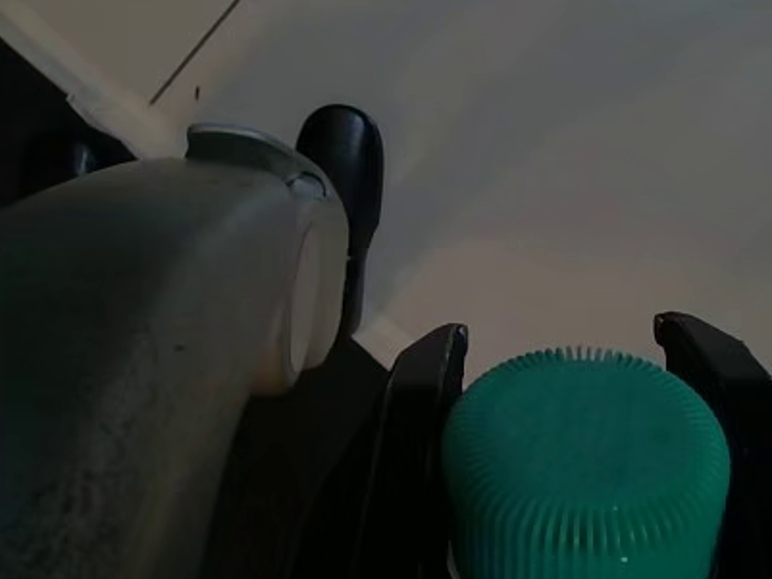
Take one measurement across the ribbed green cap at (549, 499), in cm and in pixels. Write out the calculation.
Physical size ≈ 2.5 cm
Edges: (449, 499), (726, 499)
Size in the image = 726 - 449 = 277 px
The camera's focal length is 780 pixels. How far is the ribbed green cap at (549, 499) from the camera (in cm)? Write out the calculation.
Depth = focal length * physical size / size in the image = 780 * 2.5 / 277 = 7.0 cm
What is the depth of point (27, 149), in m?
0.602
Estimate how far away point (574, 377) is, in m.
0.080
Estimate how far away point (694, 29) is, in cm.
59.6
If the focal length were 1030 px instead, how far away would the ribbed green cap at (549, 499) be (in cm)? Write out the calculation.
Depth = focal length * physical size / size in the image = 1030 * 2.5 / 277 = 9.3 cm
